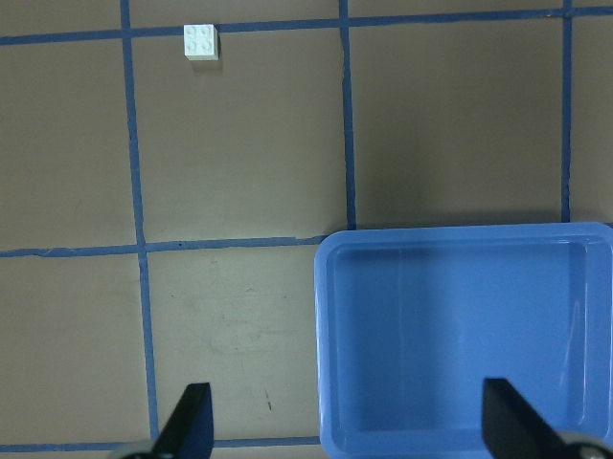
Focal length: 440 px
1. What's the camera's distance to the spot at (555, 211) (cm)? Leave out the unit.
49.9
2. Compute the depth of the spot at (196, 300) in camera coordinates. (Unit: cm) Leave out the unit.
51.5
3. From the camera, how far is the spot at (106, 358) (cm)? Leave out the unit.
52.2
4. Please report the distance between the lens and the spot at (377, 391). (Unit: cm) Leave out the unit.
51.8
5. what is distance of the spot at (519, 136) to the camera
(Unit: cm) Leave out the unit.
49.4
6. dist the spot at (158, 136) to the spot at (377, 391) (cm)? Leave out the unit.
38.6
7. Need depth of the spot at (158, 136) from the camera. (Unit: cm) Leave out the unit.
50.0
